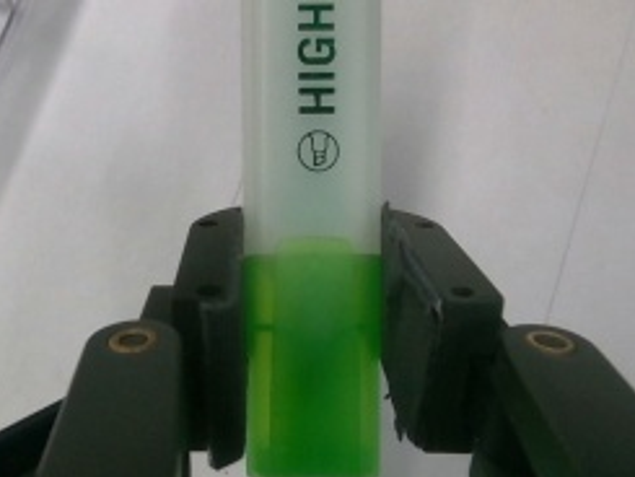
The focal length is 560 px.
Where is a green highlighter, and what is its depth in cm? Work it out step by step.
Location: (312, 260)
Opposite edges: (243, 241), (378, 240)
Span in the image = sqrt((378 - 243)**2 + (241 - 240)**2) = 135 px
True span ~ 2.2 cm
Distance from the camera = focal length * true span / span in the image = 560 * 2.2 / 135 = 9.1 cm
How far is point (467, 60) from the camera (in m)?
0.166
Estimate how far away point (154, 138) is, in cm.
17.6
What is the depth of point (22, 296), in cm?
17.1
